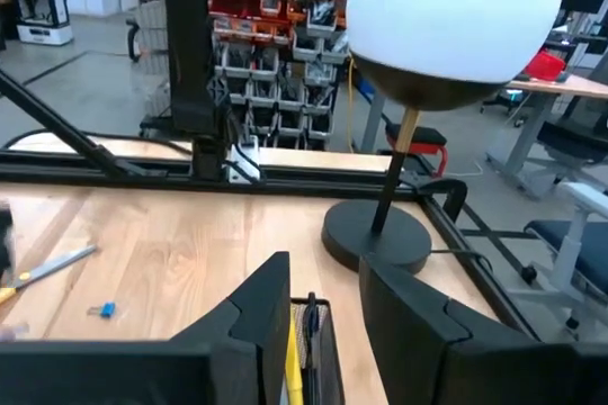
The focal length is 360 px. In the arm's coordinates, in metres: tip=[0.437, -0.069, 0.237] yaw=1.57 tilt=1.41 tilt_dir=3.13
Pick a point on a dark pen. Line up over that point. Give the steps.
Dark pen: at (312, 322)
Where the gripper would land: below the image
Error right in the image ≈ 0.023 m
Error up in the image ≈ 0.109 m
Image right, in the arm's axes = (cos(yaw), sin(yaw)) = (cos(1.57), sin(1.57)) = (0.001, 1.000)
Image up, in the arm's axes = (-sin(yaw), cos(yaw)) = (-1.000, 0.001)
Move = error right · image right + error up · image up = 0.023 · (0.001, 1.000) + 0.109 · (-1.000, 0.001) = (-0.109, 0.023) m
Target = tip + move = (0.437, -0.069) + (-0.109, 0.023) = (0.328, -0.046) m
Distance to move = √((-0.109)² + 0.023²) = 0.111 m
Lined up before the move (within 0.02 m)? 0.111 ≥ 0.02, so no
